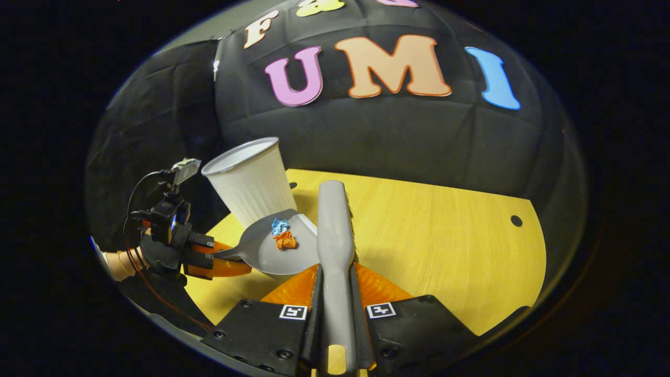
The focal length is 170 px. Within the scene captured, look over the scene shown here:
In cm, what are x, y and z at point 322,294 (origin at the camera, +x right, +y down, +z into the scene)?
(-0.9, 7.7, 9.2)

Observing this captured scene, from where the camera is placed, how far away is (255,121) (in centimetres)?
63.6

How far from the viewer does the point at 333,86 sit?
0.451 m

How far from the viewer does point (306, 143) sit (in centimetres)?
62.5

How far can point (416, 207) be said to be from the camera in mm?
386

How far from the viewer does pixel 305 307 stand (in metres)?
0.067

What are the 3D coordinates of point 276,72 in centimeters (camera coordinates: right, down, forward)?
(-23.4, -52.8, 45.6)

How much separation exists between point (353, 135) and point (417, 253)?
0.459 metres

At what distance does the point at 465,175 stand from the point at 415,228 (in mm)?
347

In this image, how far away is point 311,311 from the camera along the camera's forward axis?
0.068m

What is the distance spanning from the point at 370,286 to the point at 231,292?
35.3cm

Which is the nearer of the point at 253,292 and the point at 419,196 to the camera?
the point at 253,292

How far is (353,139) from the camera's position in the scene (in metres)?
0.553

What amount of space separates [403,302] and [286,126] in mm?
695

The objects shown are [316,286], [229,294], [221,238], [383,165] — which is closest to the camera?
[316,286]

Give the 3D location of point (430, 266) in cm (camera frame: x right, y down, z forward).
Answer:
(17.5, 15.6, 24.6)

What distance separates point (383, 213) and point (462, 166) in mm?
364

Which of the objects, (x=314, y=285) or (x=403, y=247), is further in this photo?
(x=403, y=247)

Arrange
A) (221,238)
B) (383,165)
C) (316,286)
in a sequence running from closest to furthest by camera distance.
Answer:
(316,286)
(221,238)
(383,165)

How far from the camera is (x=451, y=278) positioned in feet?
0.701

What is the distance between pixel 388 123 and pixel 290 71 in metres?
0.421

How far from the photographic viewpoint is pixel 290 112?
0.556 meters

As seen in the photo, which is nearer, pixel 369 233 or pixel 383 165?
pixel 369 233
